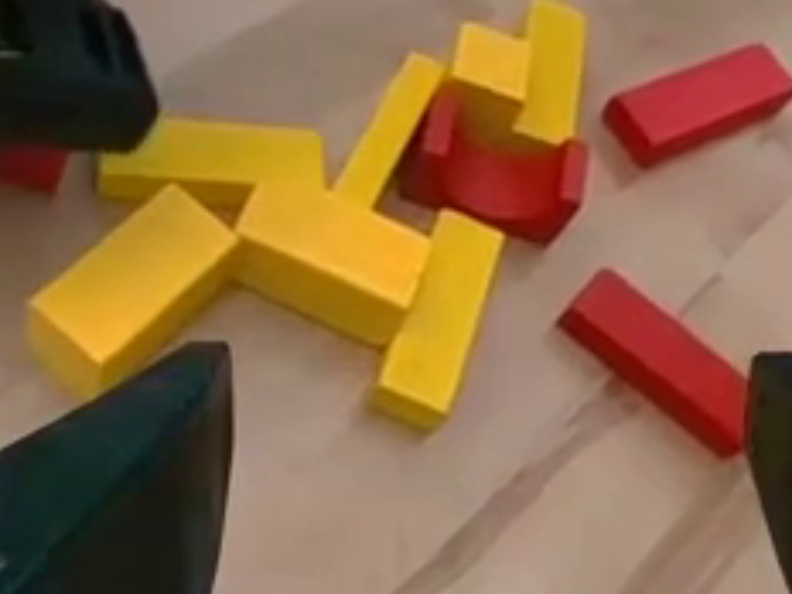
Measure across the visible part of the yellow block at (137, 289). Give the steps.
Real size ~ 6.6 cm
Endpoints: (45, 366), (218, 222)
Size in pixels = sqrt((218 - 45)**2 + (366 - 222)**2) = 225 px
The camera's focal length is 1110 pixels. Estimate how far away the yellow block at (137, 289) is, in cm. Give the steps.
Distance from the camera = focal length * real size / size in pixels = 1110 * 6.6 / 225 = 32.6 cm
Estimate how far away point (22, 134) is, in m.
0.265
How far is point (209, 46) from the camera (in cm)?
41.6
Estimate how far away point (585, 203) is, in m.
0.428
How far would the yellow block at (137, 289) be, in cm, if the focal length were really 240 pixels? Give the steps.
Distance from the camera = focal length * real size / size in pixels = 240 * 6.6 / 225 = 7.0 cm
